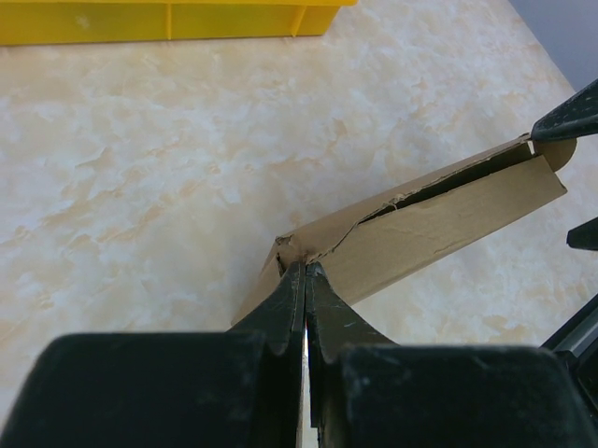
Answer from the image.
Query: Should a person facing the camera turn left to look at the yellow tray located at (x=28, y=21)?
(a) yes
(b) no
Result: b
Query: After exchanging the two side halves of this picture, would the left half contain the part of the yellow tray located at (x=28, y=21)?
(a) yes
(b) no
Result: b
